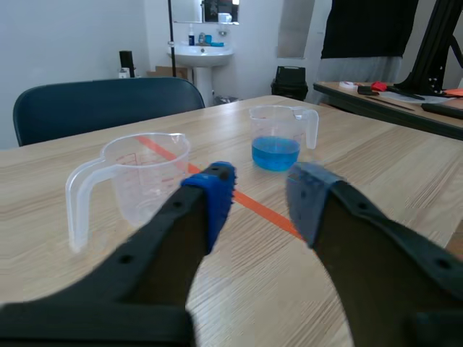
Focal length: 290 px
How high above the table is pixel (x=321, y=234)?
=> 13.4 cm
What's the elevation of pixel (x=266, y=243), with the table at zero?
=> 0.0 cm
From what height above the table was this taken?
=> 21.0 cm
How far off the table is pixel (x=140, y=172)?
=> 8.1 cm
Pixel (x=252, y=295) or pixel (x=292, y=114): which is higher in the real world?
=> Pixel (x=292, y=114)
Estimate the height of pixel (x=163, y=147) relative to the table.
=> 7.3 cm
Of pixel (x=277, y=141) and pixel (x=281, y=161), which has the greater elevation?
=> Pixel (x=277, y=141)
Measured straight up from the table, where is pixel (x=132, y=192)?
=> 5.6 cm
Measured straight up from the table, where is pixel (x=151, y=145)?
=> 7.4 cm
